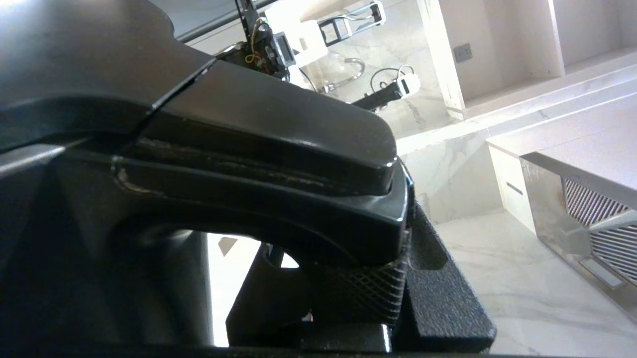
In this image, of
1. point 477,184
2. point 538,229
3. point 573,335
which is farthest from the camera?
point 477,184

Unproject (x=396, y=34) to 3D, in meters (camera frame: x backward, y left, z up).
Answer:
(-1.476, -0.354, 0.682)

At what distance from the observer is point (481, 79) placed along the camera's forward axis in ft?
5.142

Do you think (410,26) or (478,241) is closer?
(478,241)

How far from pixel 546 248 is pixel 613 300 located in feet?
0.818

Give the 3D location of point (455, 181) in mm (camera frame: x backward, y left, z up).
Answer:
(-1330, -561, -1)

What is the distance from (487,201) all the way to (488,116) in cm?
35.7

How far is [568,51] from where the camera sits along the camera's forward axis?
1416mm

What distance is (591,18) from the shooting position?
1.375 metres

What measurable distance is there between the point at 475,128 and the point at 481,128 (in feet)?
0.088

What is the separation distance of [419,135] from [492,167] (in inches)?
13.53

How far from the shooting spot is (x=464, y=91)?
158.6cm

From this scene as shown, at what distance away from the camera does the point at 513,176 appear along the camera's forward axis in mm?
1162

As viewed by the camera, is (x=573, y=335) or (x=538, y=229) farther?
(x=538, y=229)

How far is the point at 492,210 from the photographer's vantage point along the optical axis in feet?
4.363

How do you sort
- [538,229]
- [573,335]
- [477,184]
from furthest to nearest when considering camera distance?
[477,184] > [538,229] > [573,335]

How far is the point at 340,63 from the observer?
1.535 metres

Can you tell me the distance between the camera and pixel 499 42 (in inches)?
59.58

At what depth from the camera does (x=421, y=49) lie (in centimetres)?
148.9

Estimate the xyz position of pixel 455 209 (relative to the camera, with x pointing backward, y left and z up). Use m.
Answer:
(-1.363, -0.575, -0.118)

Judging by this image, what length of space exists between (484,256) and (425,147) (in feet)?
1.539

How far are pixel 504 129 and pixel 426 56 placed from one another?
1.627 ft

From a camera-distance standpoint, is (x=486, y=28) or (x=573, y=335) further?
(x=486, y=28)
